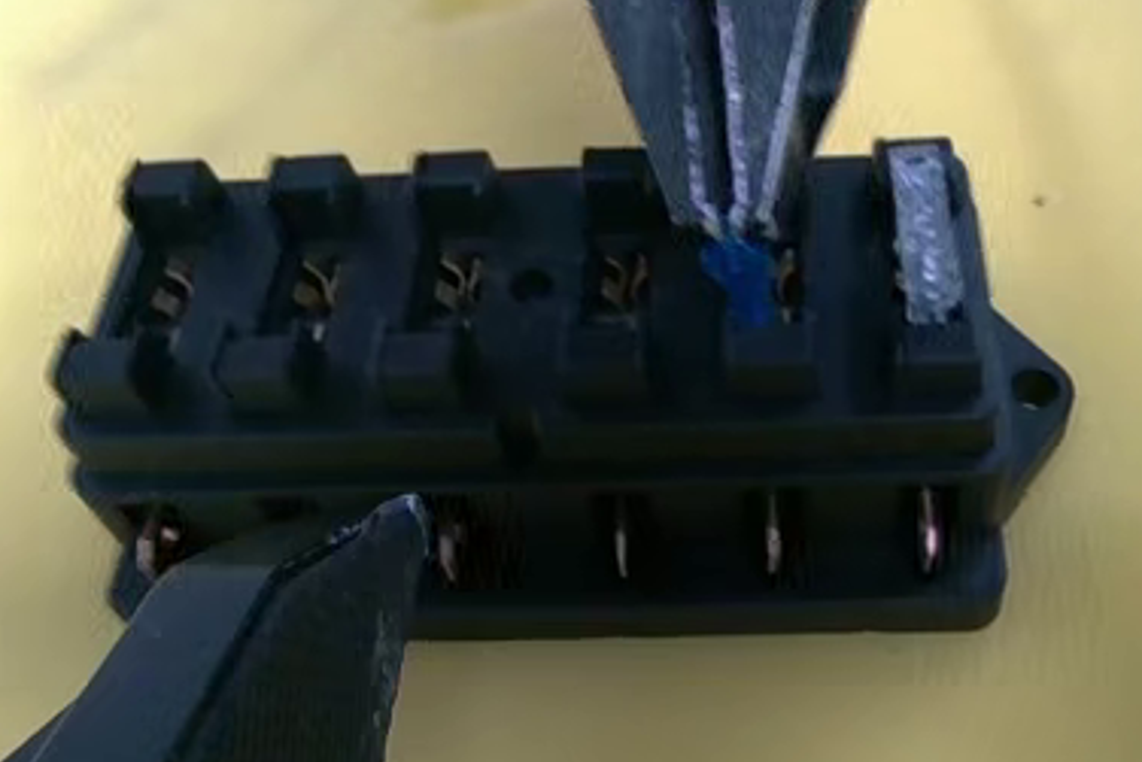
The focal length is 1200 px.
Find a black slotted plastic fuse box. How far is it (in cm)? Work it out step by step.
Location: (326, 338)
Edge pixels: (65, 407), (1070, 383)
Size in pixels = √((1070 − 65)² + (407 − 383)²) = 1005 px
True size ≈ 9.6 cm
Distance = focal length × true size ÷ size in pixels = 1200 × 9.6 ÷ 1005 = 11.5 cm
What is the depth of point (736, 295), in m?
0.102
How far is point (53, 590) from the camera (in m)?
0.126
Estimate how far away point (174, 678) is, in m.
0.065
